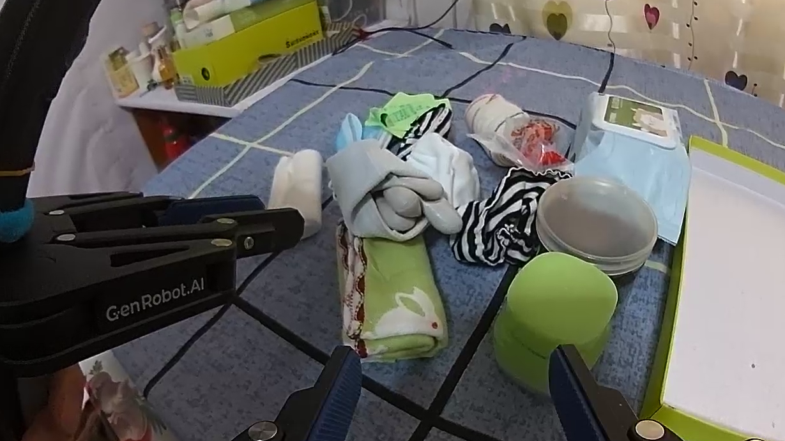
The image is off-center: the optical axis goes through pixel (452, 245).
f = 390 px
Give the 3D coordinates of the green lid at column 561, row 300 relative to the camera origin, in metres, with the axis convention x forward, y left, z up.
(0.169, -0.049, -0.022)

